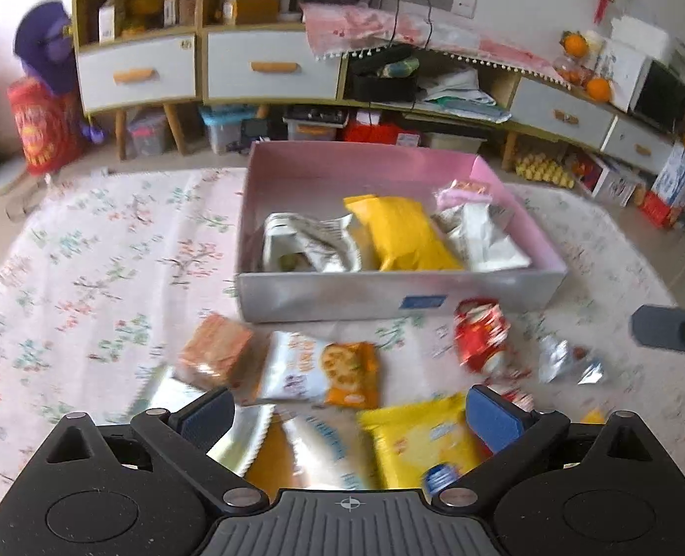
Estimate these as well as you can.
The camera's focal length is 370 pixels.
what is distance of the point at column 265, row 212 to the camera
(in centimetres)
It's roughly 32.9 cm from the lens.
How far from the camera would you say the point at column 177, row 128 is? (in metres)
The camera is 0.958 m from the point at column 177, row 128.
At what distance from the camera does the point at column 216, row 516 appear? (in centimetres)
Roughly 5.4 cm.
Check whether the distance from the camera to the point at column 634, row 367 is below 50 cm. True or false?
true
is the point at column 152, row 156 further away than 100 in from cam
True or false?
false
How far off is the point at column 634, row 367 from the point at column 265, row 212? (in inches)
I get 14.7 in.
